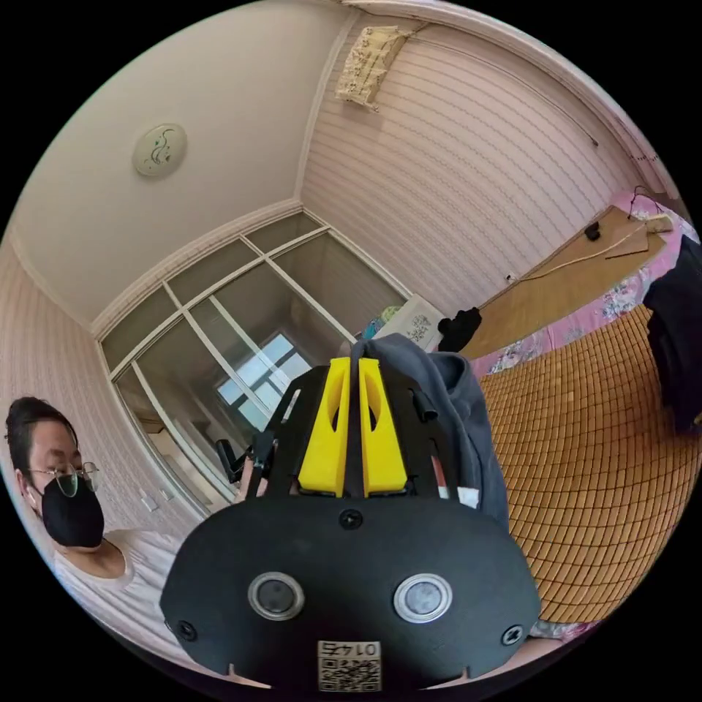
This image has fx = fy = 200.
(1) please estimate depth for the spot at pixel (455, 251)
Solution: 1.54 meters
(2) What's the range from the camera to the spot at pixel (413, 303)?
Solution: 2.06 meters
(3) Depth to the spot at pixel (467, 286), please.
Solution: 1.68 meters
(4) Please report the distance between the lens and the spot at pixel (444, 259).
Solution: 1.66 meters
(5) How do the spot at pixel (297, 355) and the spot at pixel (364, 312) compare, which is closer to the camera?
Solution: the spot at pixel (297, 355)
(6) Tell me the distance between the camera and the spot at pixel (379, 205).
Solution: 1.66 meters
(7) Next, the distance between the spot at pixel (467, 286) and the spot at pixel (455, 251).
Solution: 0.35 meters
